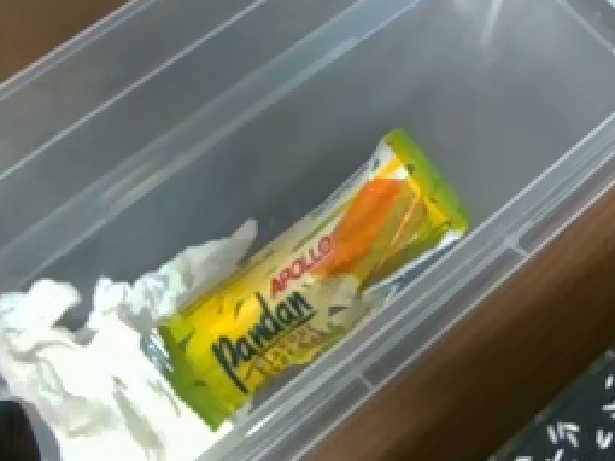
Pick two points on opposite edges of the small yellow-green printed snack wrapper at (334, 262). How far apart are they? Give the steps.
True span ~ 13.3 cm
Edge pixels: (177, 392), (440, 176)
Apparent span = sqrt((440 - 177)**2 + (392 - 176)**2) = 340 px
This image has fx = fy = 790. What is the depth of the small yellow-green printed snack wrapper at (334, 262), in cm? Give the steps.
Depth = focal length * true span / apparent span = 790 * 13.3 / 340 = 30.9 cm
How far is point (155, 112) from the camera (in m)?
0.30
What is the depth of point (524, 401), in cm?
31.3
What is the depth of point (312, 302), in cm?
30.5
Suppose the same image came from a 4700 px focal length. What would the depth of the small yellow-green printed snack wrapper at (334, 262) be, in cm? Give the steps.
Depth = focal length * true span / apparent span = 4700 * 13.3 / 340 = 183.9 cm
